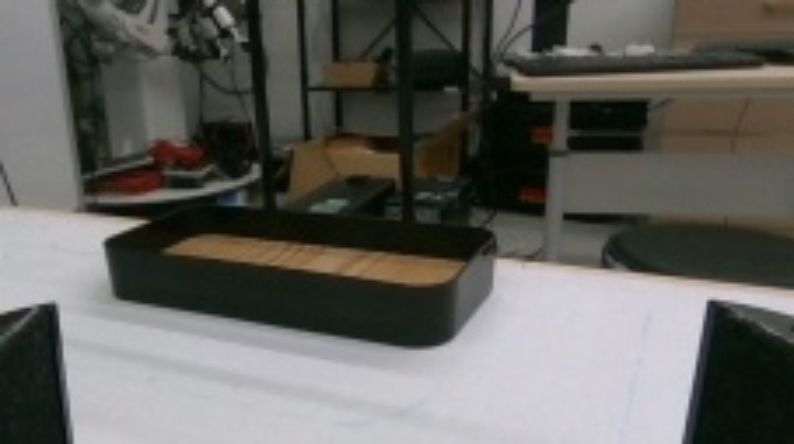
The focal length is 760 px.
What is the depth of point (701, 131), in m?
2.279
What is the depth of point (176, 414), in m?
0.297
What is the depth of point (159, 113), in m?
2.797
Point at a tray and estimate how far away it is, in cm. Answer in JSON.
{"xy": [386, 291], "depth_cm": 33.7}
